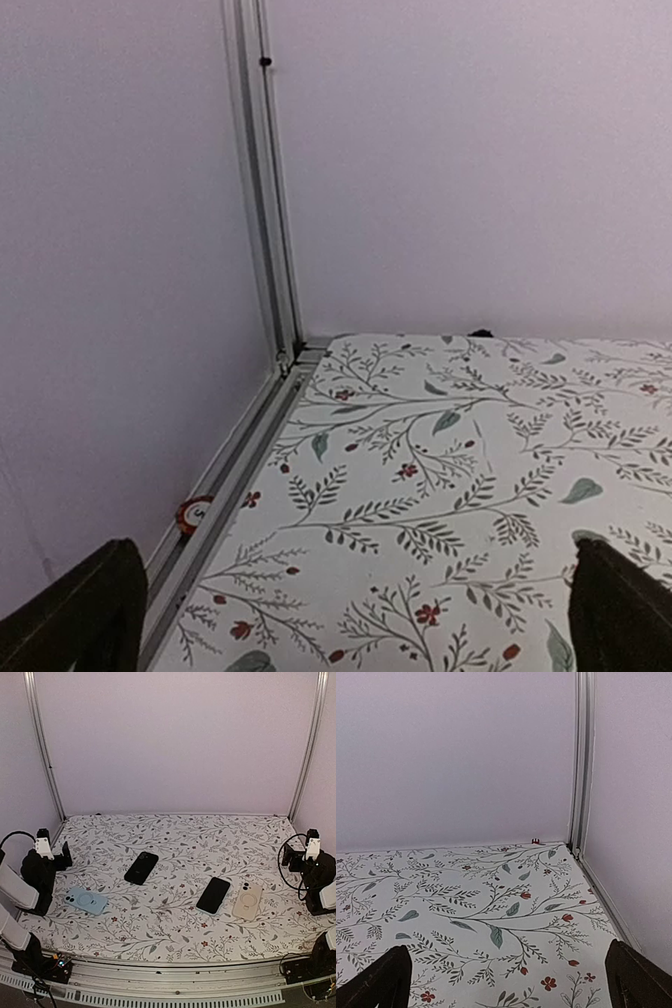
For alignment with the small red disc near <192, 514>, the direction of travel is left.
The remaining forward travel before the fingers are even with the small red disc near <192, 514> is 182 mm.
